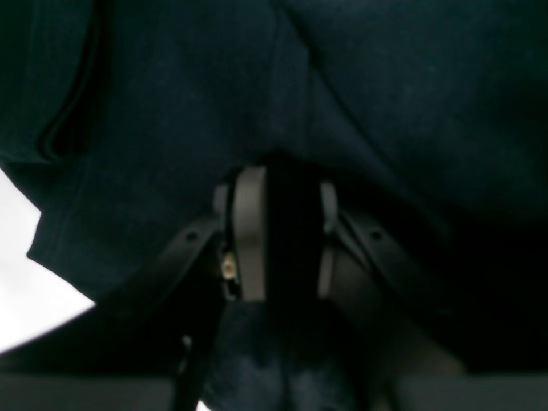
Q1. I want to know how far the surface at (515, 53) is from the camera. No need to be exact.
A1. 3 inches

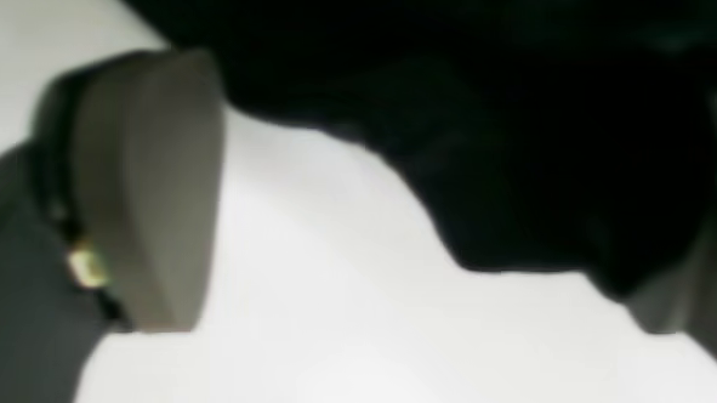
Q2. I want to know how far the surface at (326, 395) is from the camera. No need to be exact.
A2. 6 inches

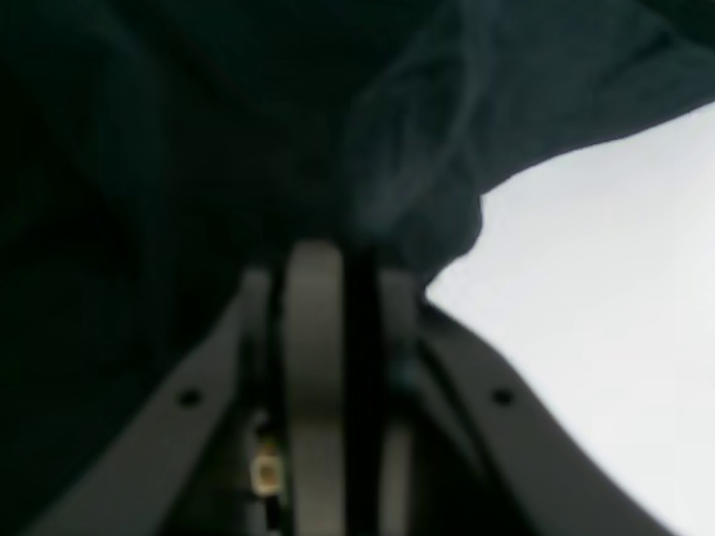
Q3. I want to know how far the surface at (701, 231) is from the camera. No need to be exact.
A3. 9 inches

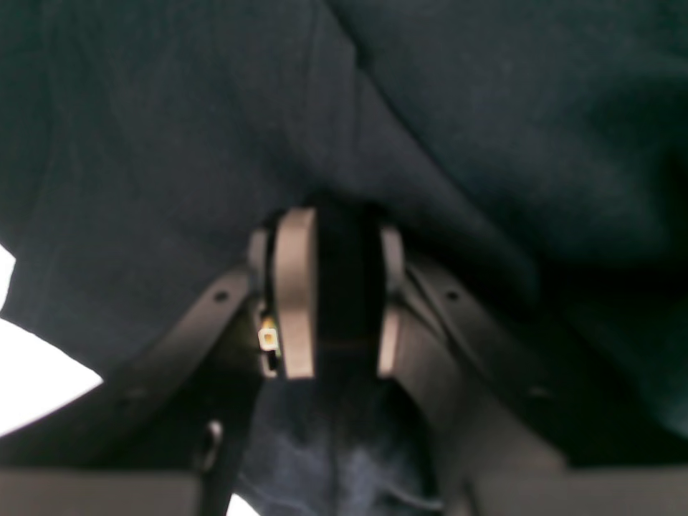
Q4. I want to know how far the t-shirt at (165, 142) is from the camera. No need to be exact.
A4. 5 inches

